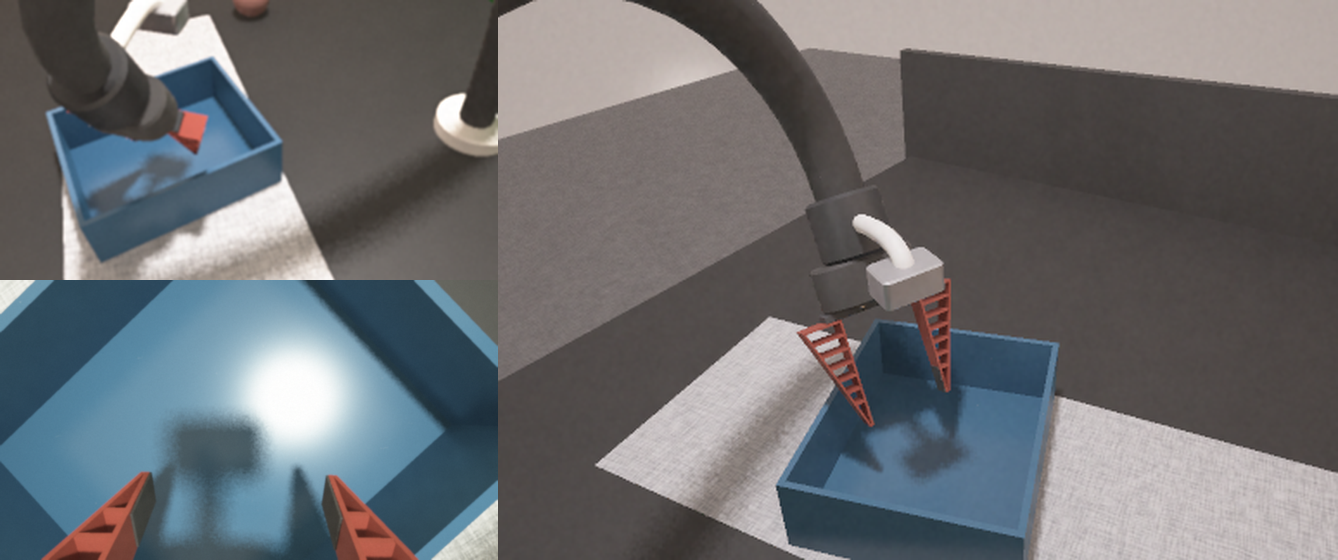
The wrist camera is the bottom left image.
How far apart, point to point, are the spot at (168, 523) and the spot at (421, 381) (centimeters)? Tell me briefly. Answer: Estimated: 16.0 cm.
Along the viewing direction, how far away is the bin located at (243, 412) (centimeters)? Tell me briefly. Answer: Estimated at 18.6 cm.
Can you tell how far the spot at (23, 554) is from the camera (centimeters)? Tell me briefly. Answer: Approximately 15.7 cm.
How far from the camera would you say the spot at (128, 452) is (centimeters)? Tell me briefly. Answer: 18.8 cm from the camera.
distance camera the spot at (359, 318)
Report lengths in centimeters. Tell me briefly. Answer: Estimated at 17.6 cm.
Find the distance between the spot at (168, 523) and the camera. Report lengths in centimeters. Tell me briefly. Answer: Close to 18.7 cm.
